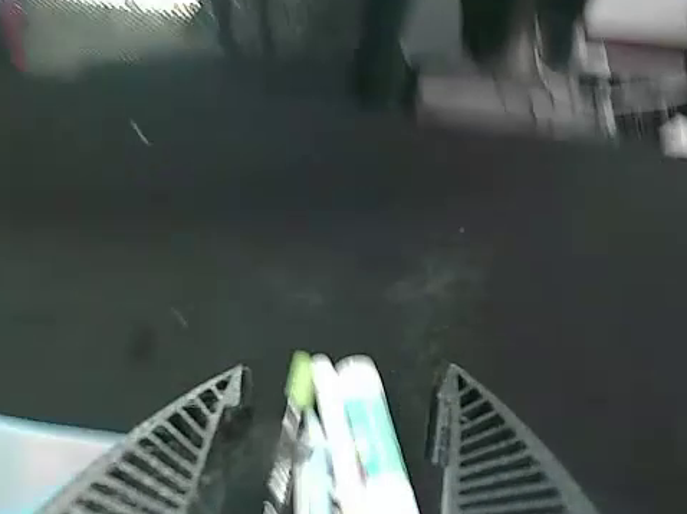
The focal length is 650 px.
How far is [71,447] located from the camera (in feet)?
0.97

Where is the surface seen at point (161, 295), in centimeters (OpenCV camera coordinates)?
(-9.9, 2.1, 34.8)

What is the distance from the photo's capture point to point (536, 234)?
365 millimetres

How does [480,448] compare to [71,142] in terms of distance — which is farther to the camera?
[71,142]

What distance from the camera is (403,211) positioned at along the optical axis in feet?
1.24

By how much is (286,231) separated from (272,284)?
3.6cm

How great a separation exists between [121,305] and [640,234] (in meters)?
0.28

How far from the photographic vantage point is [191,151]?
0.41m

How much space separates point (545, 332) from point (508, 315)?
19 millimetres

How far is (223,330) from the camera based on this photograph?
0.34 metres

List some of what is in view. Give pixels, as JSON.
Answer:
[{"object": "pens", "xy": [345, 467]}]

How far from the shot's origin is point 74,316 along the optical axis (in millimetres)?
342

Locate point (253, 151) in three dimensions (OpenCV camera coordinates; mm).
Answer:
(-56, -66, 404)

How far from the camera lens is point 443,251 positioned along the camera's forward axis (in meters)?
0.36

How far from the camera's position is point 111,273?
1.168ft

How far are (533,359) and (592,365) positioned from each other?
0.090 ft

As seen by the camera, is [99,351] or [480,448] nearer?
[480,448]
